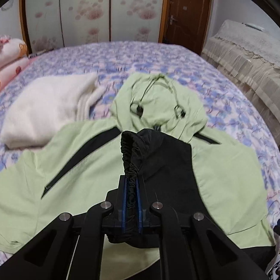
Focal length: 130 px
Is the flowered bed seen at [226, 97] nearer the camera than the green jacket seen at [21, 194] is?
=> No
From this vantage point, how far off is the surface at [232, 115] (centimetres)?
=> Looks like 40.1 centimetres.
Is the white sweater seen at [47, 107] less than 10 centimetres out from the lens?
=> No
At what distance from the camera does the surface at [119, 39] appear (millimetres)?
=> Its depth is about 1481 millimetres.
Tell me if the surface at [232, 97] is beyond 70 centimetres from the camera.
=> No
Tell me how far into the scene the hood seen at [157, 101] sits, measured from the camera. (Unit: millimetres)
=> Approximately 348 millimetres.
